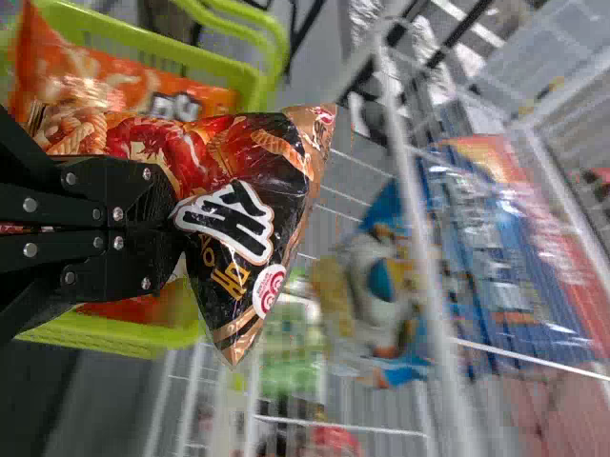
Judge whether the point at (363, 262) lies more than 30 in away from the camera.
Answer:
no
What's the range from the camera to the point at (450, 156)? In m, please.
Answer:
The camera is 0.441 m from the point at (450, 156).
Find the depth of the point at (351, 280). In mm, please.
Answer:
I'd say 463 mm.
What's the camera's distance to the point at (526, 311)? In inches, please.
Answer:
It's 13.8 in away.
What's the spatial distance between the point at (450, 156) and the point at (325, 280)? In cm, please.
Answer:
Close to 21.9 cm.
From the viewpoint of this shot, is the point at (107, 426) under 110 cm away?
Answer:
yes
